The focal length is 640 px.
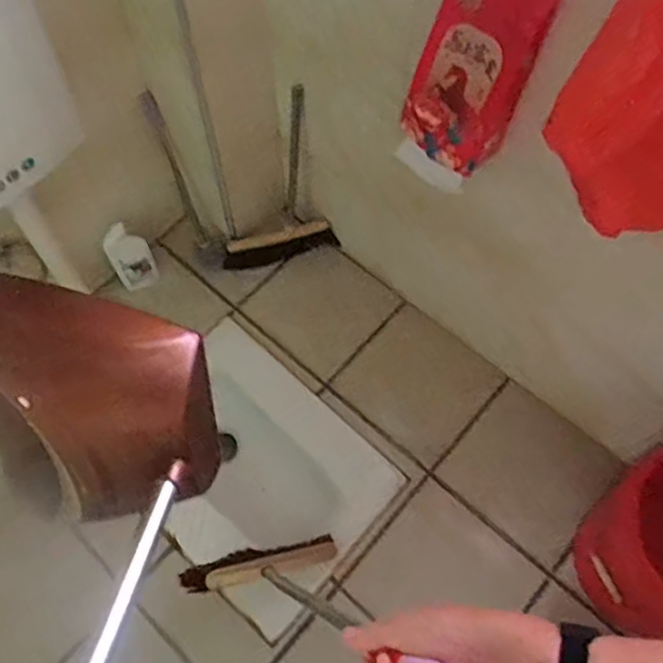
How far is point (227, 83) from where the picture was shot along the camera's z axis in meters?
1.400

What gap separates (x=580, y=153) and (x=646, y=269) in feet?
0.920

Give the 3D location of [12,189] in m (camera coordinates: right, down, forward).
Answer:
(-0.557, -0.248, 1.084)

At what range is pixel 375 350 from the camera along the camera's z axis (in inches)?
61.88

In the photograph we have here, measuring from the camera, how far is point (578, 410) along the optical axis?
4.675 feet

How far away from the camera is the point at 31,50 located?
36.07 inches

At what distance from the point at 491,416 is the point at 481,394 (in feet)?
0.173

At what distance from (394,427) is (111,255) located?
77.7cm

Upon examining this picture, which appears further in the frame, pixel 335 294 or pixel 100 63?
pixel 335 294

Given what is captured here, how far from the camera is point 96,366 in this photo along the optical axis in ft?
1.699

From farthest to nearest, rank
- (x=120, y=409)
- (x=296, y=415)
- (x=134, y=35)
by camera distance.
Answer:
1. (x=296, y=415)
2. (x=134, y=35)
3. (x=120, y=409)

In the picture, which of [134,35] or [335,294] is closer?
[134,35]

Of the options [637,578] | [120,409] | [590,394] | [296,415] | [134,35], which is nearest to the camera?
[120,409]

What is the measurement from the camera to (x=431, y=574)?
1.448 metres

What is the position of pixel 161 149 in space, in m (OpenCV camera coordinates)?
(-0.383, -0.410, 1.408)

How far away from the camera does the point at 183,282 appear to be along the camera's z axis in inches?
62.89

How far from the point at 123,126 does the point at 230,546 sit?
923mm

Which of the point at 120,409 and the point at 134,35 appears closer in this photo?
the point at 120,409

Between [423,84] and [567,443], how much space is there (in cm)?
90.1

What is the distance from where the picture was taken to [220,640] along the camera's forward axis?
126.6 centimetres

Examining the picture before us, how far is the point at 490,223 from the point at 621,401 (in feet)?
1.467

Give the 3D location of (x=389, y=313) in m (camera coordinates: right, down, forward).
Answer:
(0.140, -0.044, 1.583)

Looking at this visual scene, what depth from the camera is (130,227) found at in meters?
1.462
